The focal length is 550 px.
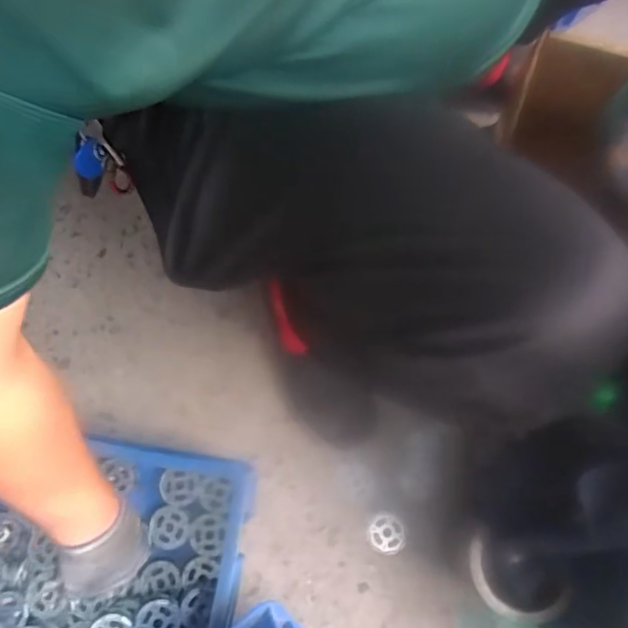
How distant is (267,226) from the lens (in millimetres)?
394

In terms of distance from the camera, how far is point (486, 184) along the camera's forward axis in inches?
12.92

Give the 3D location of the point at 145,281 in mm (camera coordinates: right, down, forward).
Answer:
(-236, -46, 774)

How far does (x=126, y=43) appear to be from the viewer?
23.7cm

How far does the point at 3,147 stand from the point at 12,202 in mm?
28

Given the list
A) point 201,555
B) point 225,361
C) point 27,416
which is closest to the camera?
point 27,416

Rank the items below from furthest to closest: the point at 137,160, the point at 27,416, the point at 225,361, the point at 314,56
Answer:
1. the point at 225,361
2. the point at 137,160
3. the point at 27,416
4. the point at 314,56

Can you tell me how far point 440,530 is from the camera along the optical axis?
27.26 inches

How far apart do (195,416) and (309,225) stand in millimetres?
430

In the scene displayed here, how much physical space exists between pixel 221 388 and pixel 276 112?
443mm

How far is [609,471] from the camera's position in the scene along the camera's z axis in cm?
41.3

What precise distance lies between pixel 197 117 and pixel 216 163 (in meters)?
0.037

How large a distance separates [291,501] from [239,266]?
1.363 ft

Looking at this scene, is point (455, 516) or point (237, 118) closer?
point (237, 118)

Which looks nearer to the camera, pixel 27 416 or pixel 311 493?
pixel 27 416

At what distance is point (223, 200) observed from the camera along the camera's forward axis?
397mm

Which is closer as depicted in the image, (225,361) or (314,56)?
(314,56)

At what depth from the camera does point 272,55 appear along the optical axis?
29.6 cm

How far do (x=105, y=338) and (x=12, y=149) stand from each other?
0.545m

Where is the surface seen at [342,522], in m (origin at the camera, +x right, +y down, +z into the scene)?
(0.036, 0.266, 0.702)

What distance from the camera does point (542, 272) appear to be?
29.4cm

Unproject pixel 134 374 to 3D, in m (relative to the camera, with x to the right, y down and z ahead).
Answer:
(-0.242, 0.082, 0.743)

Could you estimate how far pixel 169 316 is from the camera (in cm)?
76.0
